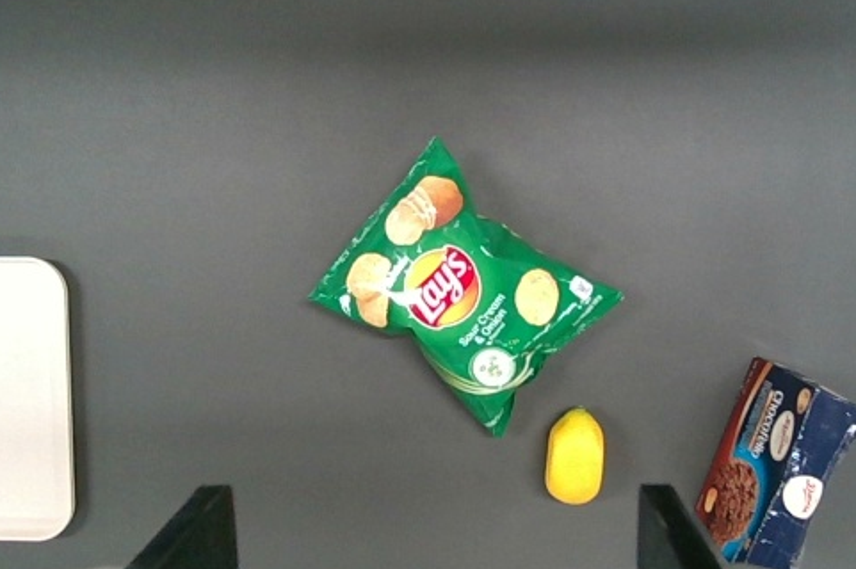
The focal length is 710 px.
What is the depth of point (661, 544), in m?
0.125
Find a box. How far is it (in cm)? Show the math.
Location: (791, 429)
Endpoints: (731, 561), (813, 381)
Apparent size = √((813 − 731)² + (561 − 381)²) = 198 px
Actual size ≈ 15.7 cm
Distance from the camera = focal length × actual size ÷ apparent size = 710 × 15.7 ÷ 198 = 56.3 cm
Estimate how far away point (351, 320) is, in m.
0.599
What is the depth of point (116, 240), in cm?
59.5
